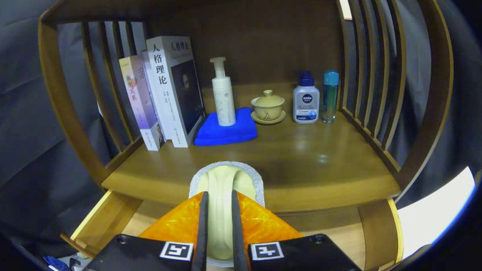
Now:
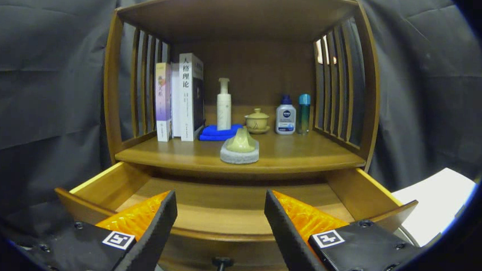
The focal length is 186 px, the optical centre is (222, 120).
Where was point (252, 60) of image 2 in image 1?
[255, 24]
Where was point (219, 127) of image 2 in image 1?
[220, 120]
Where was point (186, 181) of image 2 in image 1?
hidden
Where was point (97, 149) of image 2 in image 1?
[103, 144]
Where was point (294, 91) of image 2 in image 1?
[316, 66]
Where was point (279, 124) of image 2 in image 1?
[297, 112]
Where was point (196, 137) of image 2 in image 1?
[191, 141]
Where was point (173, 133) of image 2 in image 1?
[164, 137]
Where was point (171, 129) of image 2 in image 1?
[161, 132]
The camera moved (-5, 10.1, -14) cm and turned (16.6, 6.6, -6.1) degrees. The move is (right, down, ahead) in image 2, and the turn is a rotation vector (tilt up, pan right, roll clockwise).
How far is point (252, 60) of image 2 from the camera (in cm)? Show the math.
In image 1: (255, 24)
Lens distortion: too large to triangulate
Depth by eye: about 61.9 cm
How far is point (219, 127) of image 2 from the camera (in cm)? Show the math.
In image 1: (220, 120)
Lens distortion: small
Corrected for the turn = (220, 120) rotated by (-16.6, -6.6, 6.1) degrees = (195, 174)
Parallax in y = 174 - 127 = 47 px
Pixels from centre = 174 - 120 = 54 px
Depth = (focal length * move down - pixels from centre * move ahead) / parallax = (186 * 10.1 - 54 * (-14)) / 47 = (1878.6 - (-756)) / 47 = 2634.6 / 47 = 56.1 cm
